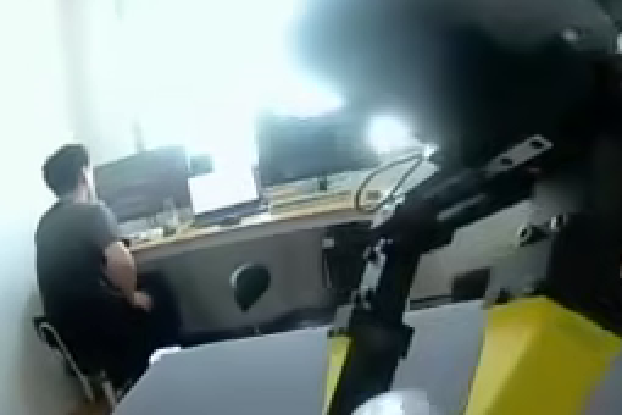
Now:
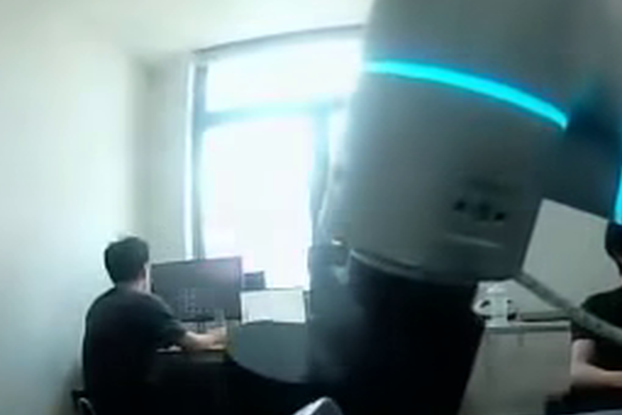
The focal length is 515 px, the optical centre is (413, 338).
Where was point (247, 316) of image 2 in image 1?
[198, 203]
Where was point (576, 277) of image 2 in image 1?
hidden
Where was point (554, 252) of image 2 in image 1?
hidden
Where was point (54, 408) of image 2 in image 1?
[18, 339]
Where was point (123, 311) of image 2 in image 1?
[70, 225]
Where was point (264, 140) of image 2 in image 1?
[194, 21]
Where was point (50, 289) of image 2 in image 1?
out of view
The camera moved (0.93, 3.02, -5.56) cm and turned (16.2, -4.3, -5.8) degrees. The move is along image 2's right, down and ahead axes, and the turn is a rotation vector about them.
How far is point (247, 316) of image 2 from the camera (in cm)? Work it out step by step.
In image 1: (198, 203)
Lens distortion: too large to triangulate
Depth ≈ 242.2 cm
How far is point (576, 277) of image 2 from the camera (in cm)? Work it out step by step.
In image 1: hidden, so can't triangulate
Depth ≈ 257.9 cm
